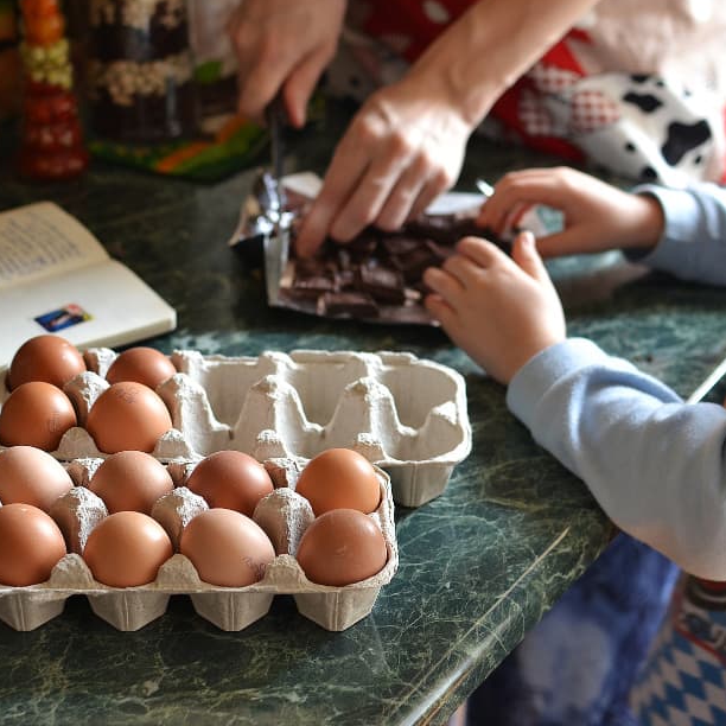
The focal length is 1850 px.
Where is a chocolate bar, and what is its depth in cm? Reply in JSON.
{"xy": [377, 269], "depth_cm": 110.9}
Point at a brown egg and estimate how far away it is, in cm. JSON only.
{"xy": [227, 548], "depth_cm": 84.5}
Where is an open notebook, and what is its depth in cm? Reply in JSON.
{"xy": [16, 290], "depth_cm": 110.9}
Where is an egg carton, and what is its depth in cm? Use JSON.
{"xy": [148, 597], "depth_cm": 85.7}
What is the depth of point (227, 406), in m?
0.99
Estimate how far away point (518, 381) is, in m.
0.99
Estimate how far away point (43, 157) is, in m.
1.24
